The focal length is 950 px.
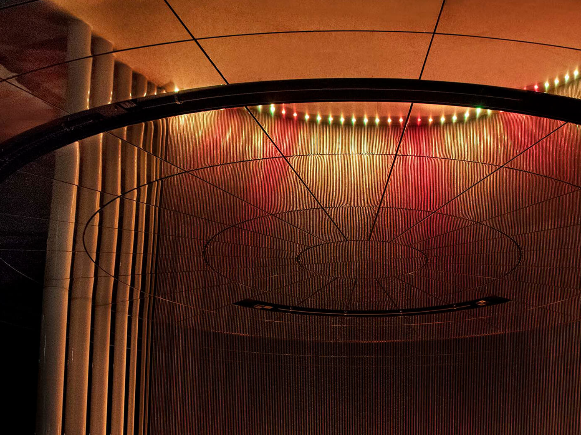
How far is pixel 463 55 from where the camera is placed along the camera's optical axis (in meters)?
5.70

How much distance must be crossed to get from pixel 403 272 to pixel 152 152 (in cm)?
302

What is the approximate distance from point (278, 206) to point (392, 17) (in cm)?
222

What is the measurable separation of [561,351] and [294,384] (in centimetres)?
306

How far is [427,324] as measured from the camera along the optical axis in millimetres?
10271

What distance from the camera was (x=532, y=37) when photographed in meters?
5.41

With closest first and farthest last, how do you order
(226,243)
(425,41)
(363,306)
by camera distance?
(425,41) < (226,243) < (363,306)

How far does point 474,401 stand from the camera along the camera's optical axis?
34.9ft

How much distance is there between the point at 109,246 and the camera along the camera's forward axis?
835 cm

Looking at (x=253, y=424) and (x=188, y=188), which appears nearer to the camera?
(x=188, y=188)

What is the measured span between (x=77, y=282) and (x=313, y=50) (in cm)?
449

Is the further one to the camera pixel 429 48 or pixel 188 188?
pixel 188 188

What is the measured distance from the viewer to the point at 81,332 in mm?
8986

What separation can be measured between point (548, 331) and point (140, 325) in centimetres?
427

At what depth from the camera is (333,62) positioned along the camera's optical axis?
544cm

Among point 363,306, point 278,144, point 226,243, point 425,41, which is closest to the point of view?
point 425,41

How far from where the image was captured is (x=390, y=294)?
9156mm

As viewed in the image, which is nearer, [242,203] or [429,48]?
[429,48]

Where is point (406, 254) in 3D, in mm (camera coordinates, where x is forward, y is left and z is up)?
(7901, -975, -310)

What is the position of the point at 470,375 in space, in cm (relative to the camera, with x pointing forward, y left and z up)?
(1071, -205, -181)

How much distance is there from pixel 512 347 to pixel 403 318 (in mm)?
1381

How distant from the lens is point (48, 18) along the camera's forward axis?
17.1ft

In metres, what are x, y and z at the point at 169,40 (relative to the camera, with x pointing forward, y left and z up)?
(5.57, 0.70, 1.03)
